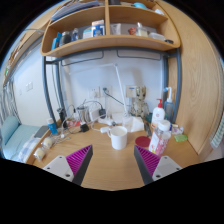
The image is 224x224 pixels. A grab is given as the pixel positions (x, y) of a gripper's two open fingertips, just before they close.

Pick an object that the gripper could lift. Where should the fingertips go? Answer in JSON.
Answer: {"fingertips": [[108, 136], [128, 135]]}

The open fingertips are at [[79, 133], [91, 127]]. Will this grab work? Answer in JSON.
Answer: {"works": false, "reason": "misses"}

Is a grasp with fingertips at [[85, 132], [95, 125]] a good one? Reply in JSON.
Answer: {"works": false, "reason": "misses"}

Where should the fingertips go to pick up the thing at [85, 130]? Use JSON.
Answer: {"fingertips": [[79, 128], [89, 125]]}

